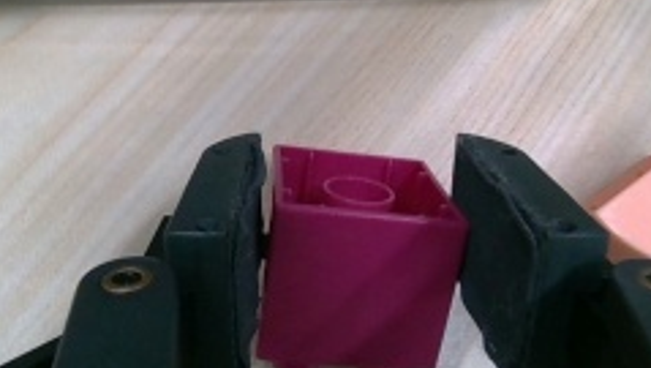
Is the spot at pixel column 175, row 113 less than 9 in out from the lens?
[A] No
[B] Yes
B
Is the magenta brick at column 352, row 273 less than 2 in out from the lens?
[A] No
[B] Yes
A
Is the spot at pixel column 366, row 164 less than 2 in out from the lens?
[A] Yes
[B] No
B
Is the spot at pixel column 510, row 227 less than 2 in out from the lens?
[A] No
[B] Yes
A
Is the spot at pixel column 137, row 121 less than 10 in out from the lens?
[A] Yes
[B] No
A
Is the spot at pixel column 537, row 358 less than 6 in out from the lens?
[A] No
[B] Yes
B
